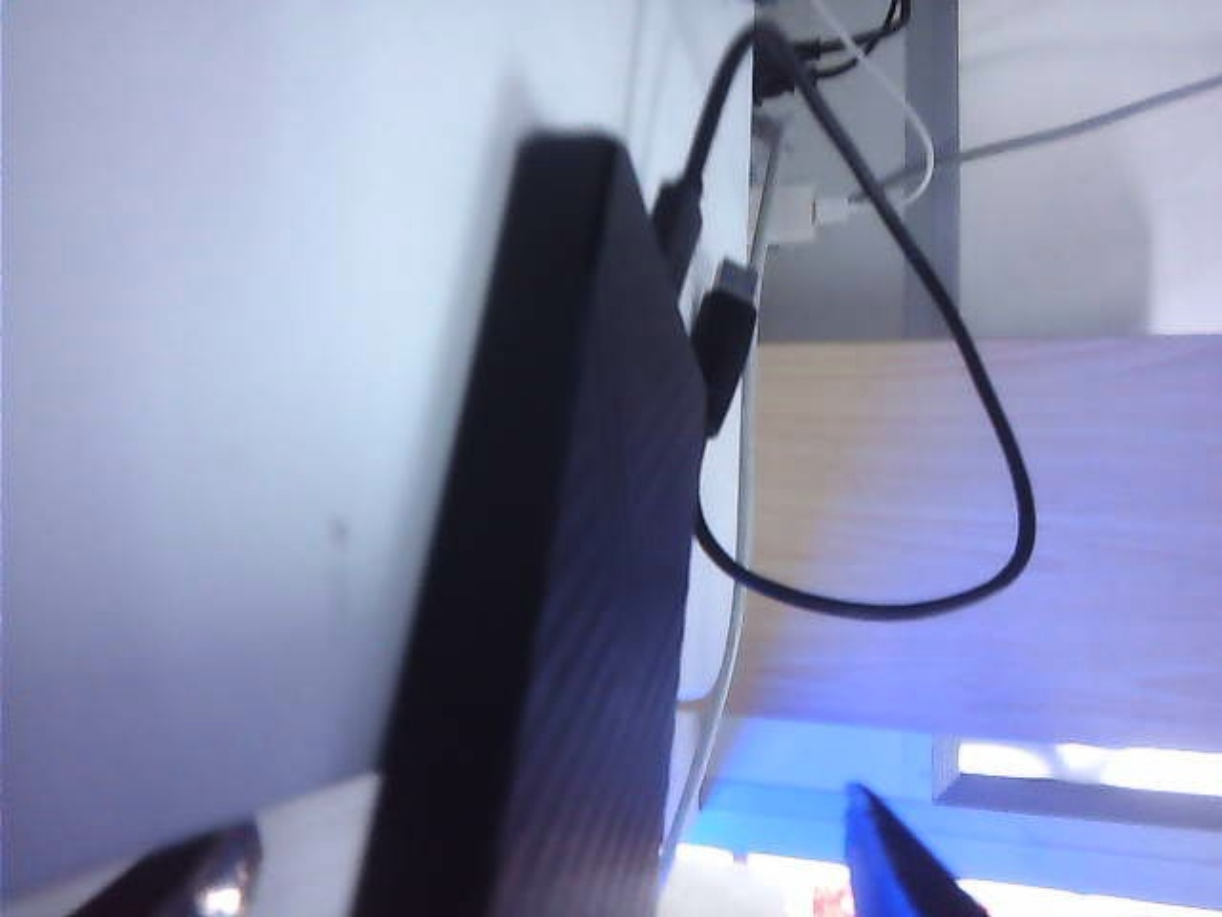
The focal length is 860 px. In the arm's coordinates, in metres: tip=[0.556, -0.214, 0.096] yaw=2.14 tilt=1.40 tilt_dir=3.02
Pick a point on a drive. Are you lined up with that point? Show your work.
Drive: at (556, 554)
Spot straight below the gripper: (542, 808)
Offset right in the image: about -0.007 m
Offset up in the image: about 0.026 m
Image right, in the arm's axes = (cos(yaw), sin(yaw)) = (cos(2.14), sin(2.14)) = (-0.539, 0.842)
Image up, in the arm's axes = (-sin(yaw), cos(yaw)) = (-0.842, -0.539)
Move = offset right * image right + offset up * image up = -0.007 * (-0.539, 0.842) + 0.026 * (-0.842, -0.539) = (-0.018, -0.020) m
New position = tip + move = (0.556, -0.214) + (-0.018, -0.020) = (0.538, -0.234) m
Distance to move = sqrt((-0.018)^2 + (-0.020)^2) = 0.027 m
Lined up (within 0.02 m)? 0.027 >= 0.02, so no
